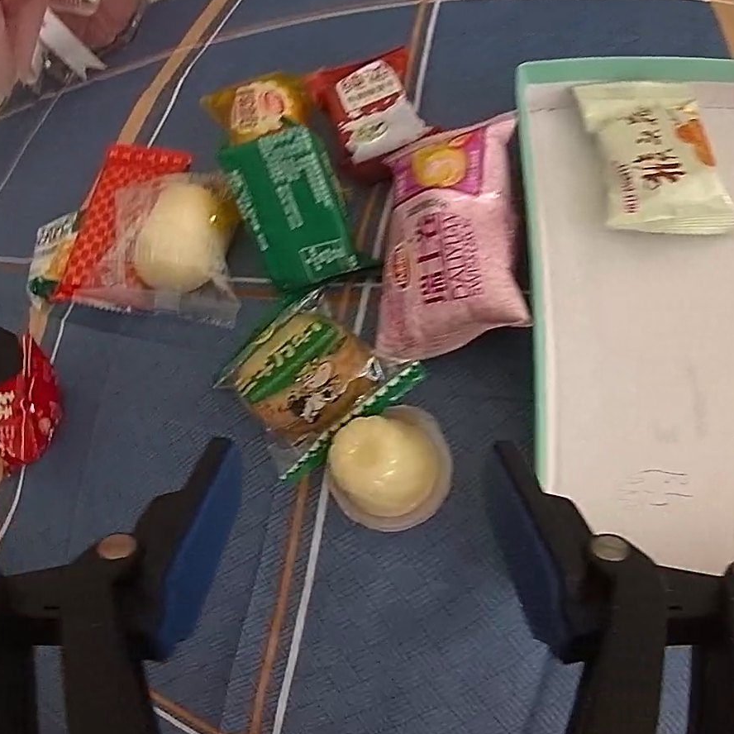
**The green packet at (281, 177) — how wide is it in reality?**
~1.7 inches

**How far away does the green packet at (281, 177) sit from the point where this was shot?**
~8.0 inches

